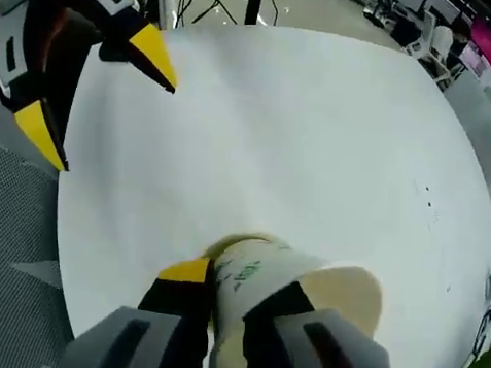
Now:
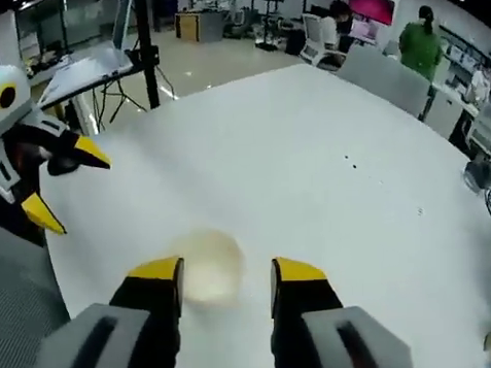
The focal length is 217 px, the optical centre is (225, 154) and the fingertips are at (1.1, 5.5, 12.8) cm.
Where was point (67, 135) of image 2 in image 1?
[126, 17]
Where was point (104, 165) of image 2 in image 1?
[163, 81]
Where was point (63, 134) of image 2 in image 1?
[121, 13]
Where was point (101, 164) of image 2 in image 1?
[159, 78]
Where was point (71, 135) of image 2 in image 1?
[133, 20]
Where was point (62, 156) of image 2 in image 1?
[112, 47]
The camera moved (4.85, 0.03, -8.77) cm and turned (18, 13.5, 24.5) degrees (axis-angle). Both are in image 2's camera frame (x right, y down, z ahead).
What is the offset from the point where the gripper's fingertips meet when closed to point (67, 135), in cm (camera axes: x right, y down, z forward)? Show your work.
Match in image 1: (126, 17)
Lens distortion: too large to triangulate
Estimated depth ≈ 20.4 cm
Right of the camera ≈ -18.5 cm
Down from the camera ≈ -2.3 cm
From the fingertips = (right, down, depth) - fingertips = (-18.5, -2.3, 20.4) - (1.1, 5.5, 12.8) = (-19.6, -7.8, 7.6) cm
Is that point where the fingertips would close? no
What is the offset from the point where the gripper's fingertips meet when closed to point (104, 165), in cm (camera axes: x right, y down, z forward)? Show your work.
Match in image 1: (163, 81)
Lens distortion: too large to triangulate
Estimated depth ≈ 22.1 cm
Right of the camera ≈ -13.8 cm
Down from the camera ≈ 1.2 cm
From the fingertips = (right, down, depth) - fingertips = (-13.8, 1.2, 22.1) - (1.1, 5.5, 12.8) = (-14.9, -4.3, 9.3) cm
Is that point where the fingertips would close? no
